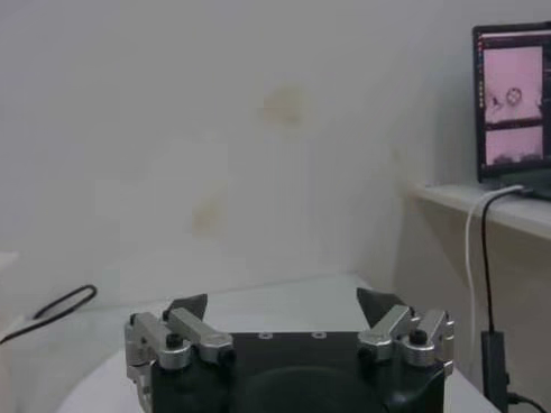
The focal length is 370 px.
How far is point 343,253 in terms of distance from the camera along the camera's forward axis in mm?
734

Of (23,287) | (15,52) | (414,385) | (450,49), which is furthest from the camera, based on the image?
(450,49)

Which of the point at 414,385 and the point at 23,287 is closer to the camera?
the point at 414,385

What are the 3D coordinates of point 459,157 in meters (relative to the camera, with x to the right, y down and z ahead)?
(0.369, -0.098, 0.750)

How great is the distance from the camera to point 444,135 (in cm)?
73.5

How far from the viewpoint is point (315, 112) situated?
2.211 ft

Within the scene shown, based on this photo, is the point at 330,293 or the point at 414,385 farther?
the point at 330,293

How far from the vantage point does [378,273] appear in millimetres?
758

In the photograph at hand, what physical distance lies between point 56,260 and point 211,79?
0.411 m

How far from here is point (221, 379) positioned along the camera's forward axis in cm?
13.4

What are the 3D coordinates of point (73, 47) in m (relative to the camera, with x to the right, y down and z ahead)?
(-0.319, -0.250, 0.575)

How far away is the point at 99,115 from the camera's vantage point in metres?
0.601

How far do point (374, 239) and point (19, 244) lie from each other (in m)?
0.645

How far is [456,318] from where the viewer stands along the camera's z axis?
0.814 meters

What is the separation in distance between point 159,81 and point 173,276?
341 millimetres

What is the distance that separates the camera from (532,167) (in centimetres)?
67.4

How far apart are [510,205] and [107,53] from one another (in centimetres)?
64.5

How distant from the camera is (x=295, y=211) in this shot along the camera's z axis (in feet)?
2.292

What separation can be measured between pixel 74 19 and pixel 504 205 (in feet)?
2.283

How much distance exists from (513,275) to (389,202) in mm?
333

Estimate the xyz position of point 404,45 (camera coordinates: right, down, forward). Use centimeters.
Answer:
(23.6, -29.5, 68.7)

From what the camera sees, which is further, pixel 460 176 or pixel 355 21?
pixel 460 176

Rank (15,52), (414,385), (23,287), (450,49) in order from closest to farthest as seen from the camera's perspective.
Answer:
(414,385)
(15,52)
(23,287)
(450,49)
